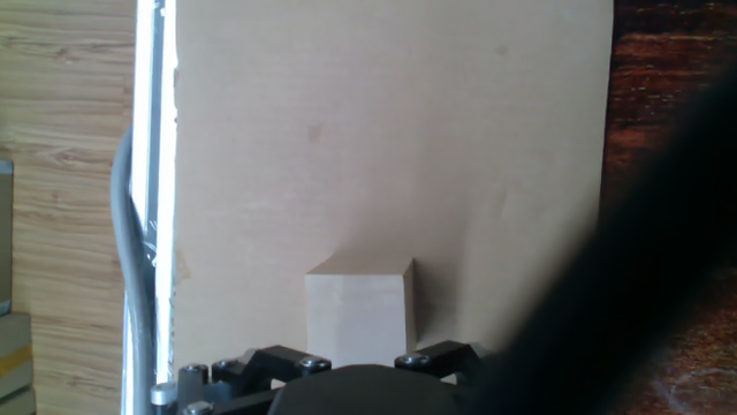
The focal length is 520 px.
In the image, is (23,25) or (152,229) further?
(23,25)

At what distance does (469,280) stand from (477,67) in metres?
0.139

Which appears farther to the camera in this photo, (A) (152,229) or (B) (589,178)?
(A) (152,229)

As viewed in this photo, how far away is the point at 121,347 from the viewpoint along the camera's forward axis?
55.24 inches

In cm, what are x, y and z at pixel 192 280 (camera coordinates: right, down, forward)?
(-13.0, 5.7, 38.0)

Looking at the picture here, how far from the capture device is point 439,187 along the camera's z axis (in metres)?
0.344

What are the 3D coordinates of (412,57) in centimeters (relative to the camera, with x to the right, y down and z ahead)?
(2.7, -9.6, 34.3)

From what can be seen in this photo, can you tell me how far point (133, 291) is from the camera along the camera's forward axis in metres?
0.385

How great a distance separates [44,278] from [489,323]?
1.489 m

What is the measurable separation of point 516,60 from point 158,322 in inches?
12.31

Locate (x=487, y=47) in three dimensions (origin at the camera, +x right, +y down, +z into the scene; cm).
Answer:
(7.4, -9.9, 33.5)

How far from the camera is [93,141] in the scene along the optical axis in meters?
1.404

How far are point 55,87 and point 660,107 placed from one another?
1.521 meters

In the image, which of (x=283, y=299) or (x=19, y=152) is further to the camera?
(x=19, y=152)

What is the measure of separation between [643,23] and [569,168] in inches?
3.91

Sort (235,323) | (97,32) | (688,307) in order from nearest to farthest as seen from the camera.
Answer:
(688,307) → (235,323) → (97,32)

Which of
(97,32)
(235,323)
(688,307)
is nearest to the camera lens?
(688,307)

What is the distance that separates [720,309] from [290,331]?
279 mm

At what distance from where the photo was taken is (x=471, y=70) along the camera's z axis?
33.7cm

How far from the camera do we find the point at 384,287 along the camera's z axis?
0.953 ft

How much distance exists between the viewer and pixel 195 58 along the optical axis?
37.0 centimetres

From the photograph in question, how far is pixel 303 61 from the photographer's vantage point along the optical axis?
35.6 cm

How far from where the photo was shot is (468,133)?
13.37 inches
